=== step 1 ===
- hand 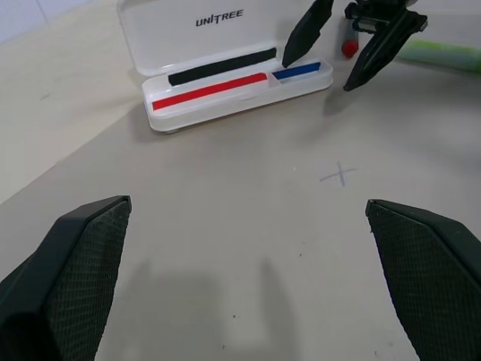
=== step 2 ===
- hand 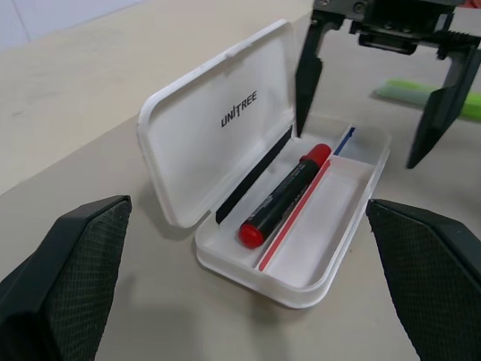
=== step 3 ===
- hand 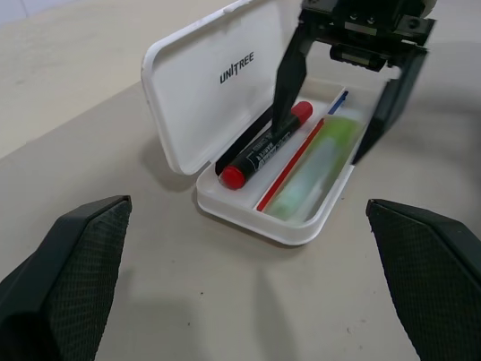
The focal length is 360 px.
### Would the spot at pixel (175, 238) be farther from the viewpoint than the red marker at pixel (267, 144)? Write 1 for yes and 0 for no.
0

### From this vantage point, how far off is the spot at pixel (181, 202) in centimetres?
24.1 cm.

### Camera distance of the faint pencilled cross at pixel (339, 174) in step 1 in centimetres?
Looks like 25.9 cm.

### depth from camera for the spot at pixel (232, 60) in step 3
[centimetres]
The spot at pixel (232, 60) in step 3 sits about 25.4 cm away.

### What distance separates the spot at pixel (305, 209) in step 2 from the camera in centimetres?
The spot at pixel (305, 209) in step 2 sits about 25.3 cm away.

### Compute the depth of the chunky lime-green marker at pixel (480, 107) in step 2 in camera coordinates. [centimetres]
Approximately 33.7 cm.

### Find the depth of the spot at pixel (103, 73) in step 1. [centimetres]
Maybe 42.7 cm.

